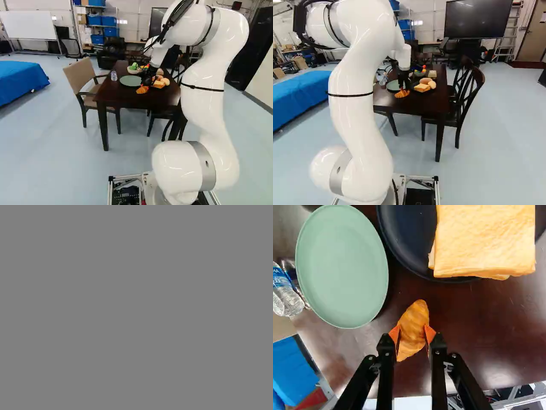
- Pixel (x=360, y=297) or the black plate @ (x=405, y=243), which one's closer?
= black plate @ (x=405, y=243)
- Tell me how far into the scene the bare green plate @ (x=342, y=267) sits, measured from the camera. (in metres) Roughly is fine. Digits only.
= 0.24
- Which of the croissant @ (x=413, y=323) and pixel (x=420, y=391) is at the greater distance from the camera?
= pixel (x=420, y=391)
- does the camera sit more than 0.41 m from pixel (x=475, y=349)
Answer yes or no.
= no
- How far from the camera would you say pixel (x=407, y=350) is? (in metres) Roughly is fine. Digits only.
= 0.19
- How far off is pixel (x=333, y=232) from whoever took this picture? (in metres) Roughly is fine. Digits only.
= 0.22
